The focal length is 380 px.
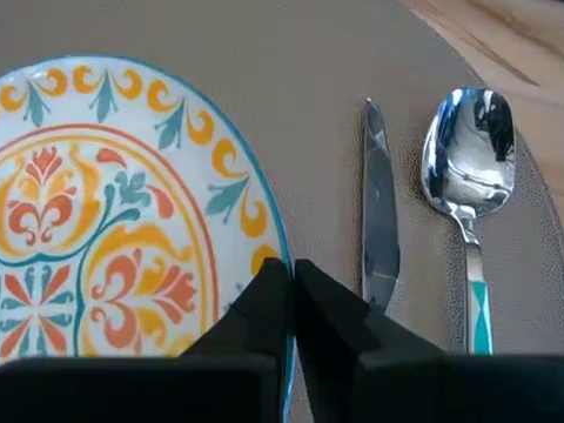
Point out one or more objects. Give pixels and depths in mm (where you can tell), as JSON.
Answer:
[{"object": "knife", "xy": [376, 223], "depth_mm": 179}, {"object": "plate", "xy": [59, 235]}, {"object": "spoon", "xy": [467, 165], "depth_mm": 180}]

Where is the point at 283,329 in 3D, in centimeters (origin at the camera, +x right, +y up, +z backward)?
(0.0, -2.0, -6.5)

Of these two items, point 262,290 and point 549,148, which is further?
point 549,148

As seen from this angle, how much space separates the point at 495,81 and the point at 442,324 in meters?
0.126

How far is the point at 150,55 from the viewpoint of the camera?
196mm

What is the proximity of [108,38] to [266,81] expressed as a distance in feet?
0.293

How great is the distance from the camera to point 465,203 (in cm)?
18.1

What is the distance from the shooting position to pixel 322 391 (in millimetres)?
75

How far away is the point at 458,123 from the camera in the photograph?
18.3cm

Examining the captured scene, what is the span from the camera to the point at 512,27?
8.20 inches

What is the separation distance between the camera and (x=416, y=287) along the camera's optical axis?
175mm

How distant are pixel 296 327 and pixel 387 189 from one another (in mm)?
110

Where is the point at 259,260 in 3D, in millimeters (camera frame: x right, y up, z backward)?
(-7, -15, -118)

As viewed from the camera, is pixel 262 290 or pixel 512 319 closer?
pixel 262 290

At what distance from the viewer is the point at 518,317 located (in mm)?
174

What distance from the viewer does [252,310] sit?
7.1cm

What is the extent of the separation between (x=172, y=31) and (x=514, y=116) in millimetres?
182
